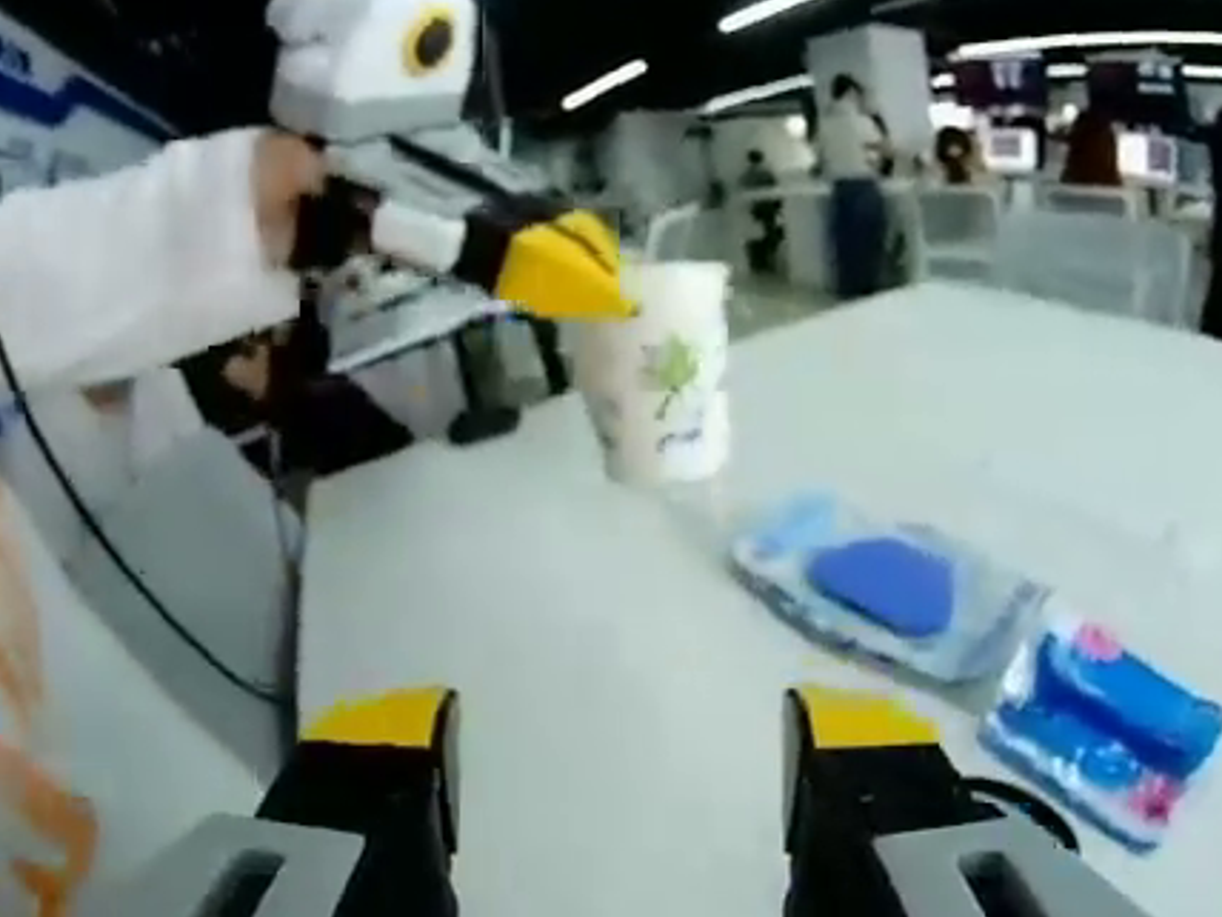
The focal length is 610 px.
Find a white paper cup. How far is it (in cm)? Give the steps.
Position in the image: (652, 367)
Opposite edges: (648, 263), (652, 483)
Size in the image = √((652 − 648)² + (483 − 263)²) = 220 px
Actual size ≈ 8.3 cm
Depth = focal length × actual size / size in the image = 610 × 8.3 / 220 = 23.0 cm
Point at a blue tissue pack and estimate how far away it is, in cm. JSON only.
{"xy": [880, 592], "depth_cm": 34.2}
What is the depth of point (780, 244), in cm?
444.6
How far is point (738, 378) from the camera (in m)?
0.776
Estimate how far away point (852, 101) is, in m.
3.178
